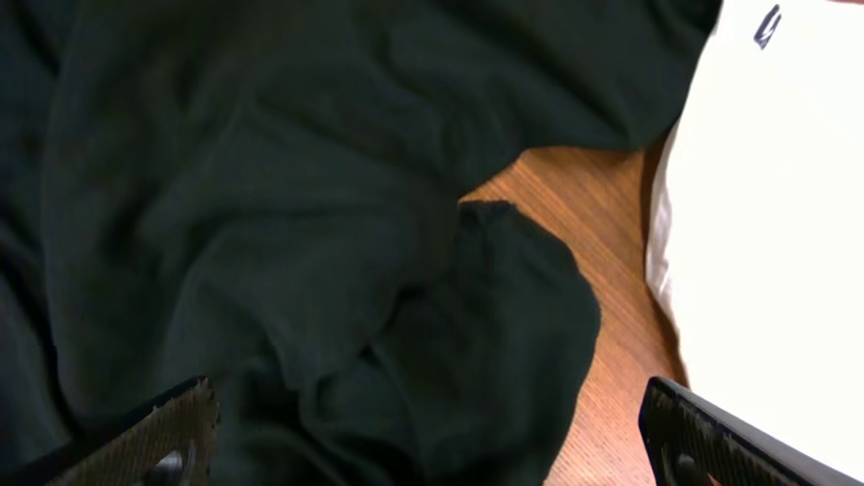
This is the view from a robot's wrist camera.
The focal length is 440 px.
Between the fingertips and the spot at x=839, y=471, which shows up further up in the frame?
The fingertips.

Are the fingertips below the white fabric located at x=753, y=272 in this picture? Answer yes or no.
Yes.

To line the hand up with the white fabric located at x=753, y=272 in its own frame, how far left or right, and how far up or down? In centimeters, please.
Right 18.6 cm; down 5.2 cm.

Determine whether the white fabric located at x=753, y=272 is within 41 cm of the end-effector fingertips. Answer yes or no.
Yes.

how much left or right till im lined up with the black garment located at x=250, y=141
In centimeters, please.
Left 6.8 cm.

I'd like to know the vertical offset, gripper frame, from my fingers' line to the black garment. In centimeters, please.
Up 3.5 cm.

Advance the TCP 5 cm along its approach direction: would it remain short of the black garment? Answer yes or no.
Yes.

